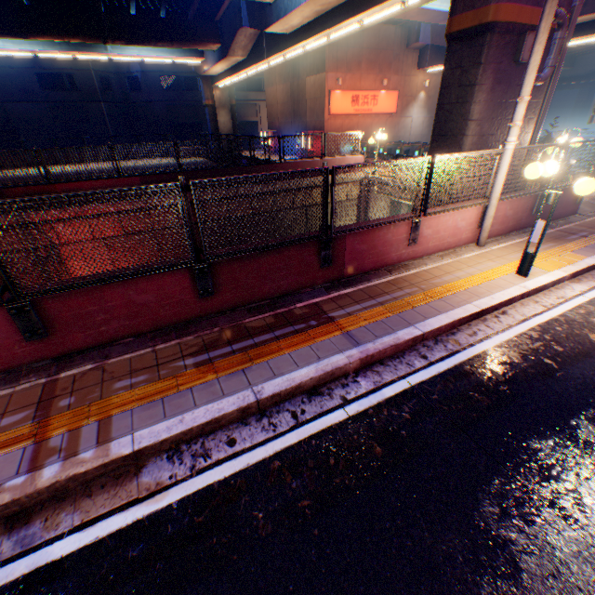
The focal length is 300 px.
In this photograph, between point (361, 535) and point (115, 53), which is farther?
point (115, 53)

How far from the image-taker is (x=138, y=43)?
19.9m

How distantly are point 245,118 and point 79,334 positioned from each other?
155 feet

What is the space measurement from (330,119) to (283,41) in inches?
306

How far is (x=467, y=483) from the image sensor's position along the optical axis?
2.92m

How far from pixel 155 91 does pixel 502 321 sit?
46289mm

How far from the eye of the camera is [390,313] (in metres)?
5.14

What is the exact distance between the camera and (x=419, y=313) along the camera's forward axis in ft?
16.8

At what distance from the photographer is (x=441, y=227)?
22.8ft

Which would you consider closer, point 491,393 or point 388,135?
point 491,393

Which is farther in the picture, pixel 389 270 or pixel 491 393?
pixel 389 270

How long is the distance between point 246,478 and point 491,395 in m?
3.17

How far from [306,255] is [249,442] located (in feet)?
11.0

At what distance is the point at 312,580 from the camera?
7.68ft

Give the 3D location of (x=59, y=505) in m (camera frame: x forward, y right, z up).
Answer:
(2.85, -2.28, -1.99)

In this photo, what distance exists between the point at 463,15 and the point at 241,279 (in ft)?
28.6

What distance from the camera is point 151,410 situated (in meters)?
3.54

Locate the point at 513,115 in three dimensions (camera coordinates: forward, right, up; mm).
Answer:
(6172, 4484, 3771)

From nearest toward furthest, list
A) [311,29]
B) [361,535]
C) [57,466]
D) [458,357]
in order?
[361,535]
[57,466]
[458,357]
[311,29]

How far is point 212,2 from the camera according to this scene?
18422mm

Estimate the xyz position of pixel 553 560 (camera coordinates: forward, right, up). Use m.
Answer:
(2.40, 2.07, -2.12)

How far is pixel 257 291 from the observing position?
5.44m

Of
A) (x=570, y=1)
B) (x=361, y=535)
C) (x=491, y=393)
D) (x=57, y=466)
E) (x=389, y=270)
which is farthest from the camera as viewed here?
(x=570, y=1)
